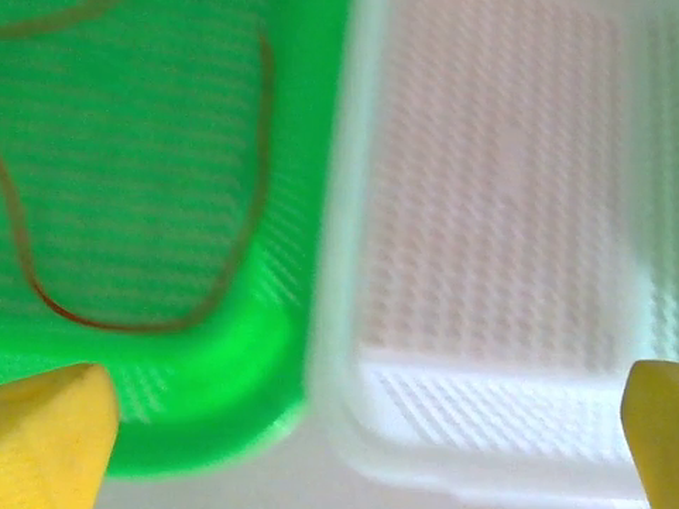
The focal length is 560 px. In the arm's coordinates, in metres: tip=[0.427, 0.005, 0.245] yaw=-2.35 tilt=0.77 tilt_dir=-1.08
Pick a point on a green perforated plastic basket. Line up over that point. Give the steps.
Green perforated plastic basket: pixel (316, 130)
Where the gripper would land: (274, 363)
Error right in the picture ≈ 0.016 m
Error up in the picture ≈ 0.102 m
Picture right, in the arm's axes = (cos(yaw), sin(yaw)) = (cos(-2.35), sin(-2.35)) = (-0.703, -0.711)
Picture up, in the arm's axes = (-sin(yaw), cos(yaw)) = (0.711, -0.703)
Move = error right × picture right + error up × picture up = 0.016 × (-0.703, -0.711) + 0.102 × (0.711, -0.703) = (0.061, -0.083) m
Target = tip + move = (0.427, 0.005) + (0.061, -0.083) = (0.488, -0.078) m
Length of the move = √(0.061² + (-0.083)²) = 0.103 m
Already lined up (within 0.02 m)? 0.103 ≥ 0.02, so no
